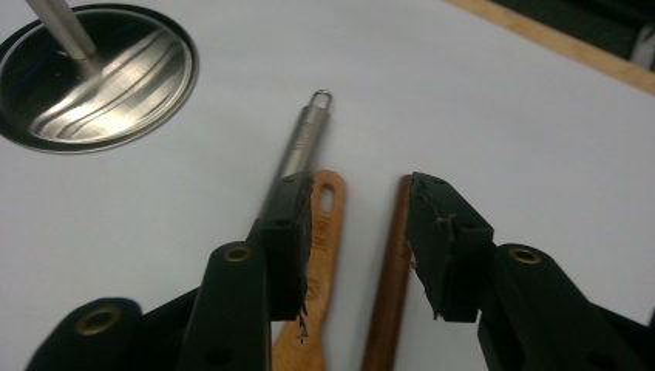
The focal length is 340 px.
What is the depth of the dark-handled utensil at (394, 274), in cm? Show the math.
Actual size ≈ 1.6 cm
Opposite edges: (381, 272), (408, 276)
Apparent size = √((408 - 381)² + (276 - 272)²) = 27 px
Depth = focal length × actual size / apparent size = 340 × 1.6 / 27 = 20.1 cm
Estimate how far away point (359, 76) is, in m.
0.27
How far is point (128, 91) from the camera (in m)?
0.24
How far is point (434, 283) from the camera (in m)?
0.08
